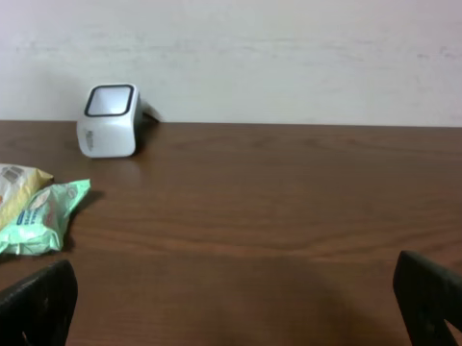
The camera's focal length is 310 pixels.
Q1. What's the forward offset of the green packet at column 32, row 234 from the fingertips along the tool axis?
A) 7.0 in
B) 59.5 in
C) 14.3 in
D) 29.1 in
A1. A

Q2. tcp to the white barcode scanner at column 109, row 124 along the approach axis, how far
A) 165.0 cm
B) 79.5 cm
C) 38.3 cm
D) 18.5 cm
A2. C

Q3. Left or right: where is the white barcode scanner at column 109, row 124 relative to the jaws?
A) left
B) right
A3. A

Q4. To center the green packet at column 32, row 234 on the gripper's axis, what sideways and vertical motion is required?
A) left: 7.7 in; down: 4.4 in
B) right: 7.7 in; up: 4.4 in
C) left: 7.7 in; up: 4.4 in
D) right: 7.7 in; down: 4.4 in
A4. A

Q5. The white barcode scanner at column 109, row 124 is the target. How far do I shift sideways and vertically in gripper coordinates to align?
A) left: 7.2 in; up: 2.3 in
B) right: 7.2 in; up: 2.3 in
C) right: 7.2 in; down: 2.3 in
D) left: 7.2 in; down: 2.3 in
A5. D

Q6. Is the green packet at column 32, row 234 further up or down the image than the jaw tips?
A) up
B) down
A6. A

